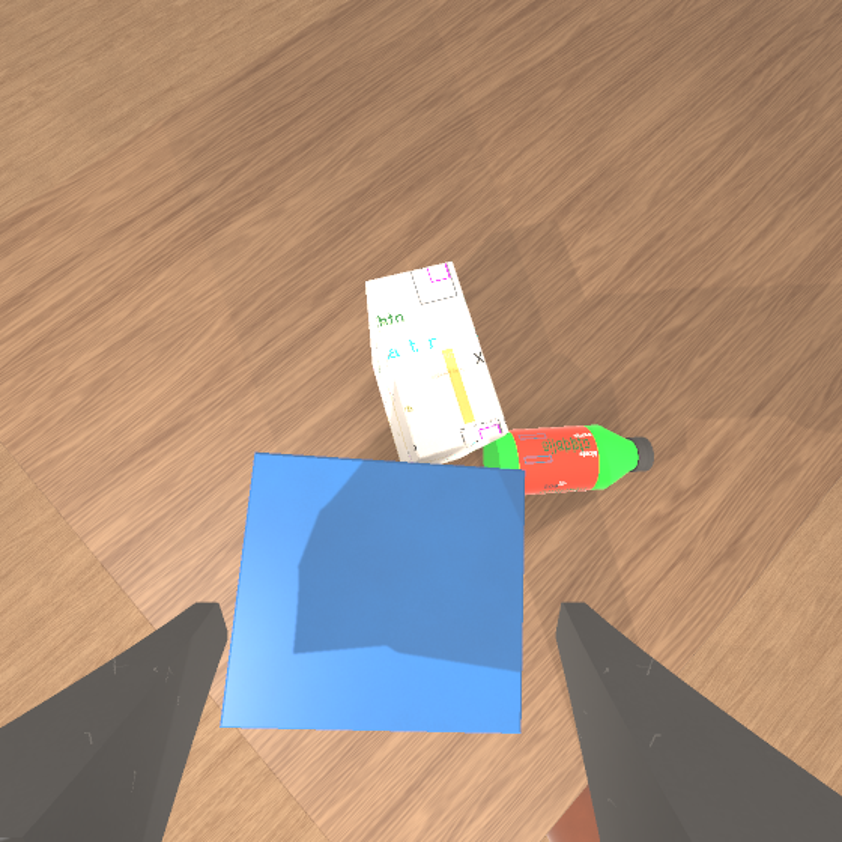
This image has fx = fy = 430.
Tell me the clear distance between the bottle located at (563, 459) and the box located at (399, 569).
4.0 cm.
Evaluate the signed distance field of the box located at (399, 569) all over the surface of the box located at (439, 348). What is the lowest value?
0.8 cm.
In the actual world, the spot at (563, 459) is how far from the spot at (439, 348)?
16.2 cm.
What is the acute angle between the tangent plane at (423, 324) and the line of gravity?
90°.
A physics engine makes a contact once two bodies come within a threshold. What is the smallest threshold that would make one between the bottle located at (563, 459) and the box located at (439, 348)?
2.2 cm.
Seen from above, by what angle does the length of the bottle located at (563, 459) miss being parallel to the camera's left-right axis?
4°.
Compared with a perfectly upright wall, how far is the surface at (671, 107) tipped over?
90°.
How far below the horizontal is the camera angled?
79°.
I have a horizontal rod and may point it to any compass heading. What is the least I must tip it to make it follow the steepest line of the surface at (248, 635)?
0°.
